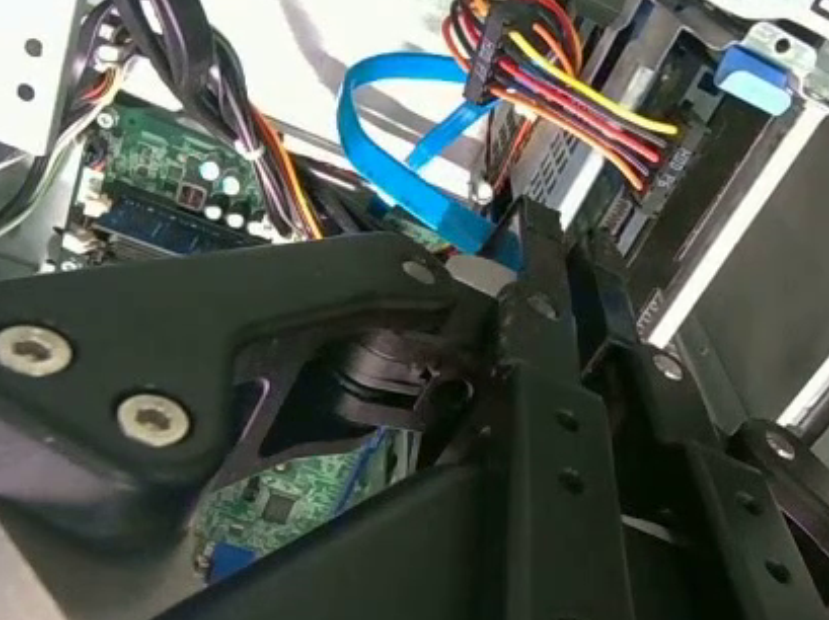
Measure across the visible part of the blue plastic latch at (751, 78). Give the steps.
Actual span ≈ 1.7 cm
Edge pixels: (720, 64), (792, 98)
Span in pixels = sqrt((792 - 720)^2 + (98 - 64)^2) = 80 px
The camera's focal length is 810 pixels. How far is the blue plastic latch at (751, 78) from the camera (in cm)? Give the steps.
Distance from the camera = focal length * actual span / span in pixels = 810 * 1.7 / 80 = 17.2 cm
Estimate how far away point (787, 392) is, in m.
0.25
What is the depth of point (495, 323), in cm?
11.9
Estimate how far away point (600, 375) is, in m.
0.14
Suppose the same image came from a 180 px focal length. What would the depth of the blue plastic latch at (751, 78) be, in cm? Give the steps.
Distance from the camera = focal length * actual span / span in pixels = 180 * 1.7 / 80 = 3.8 cm
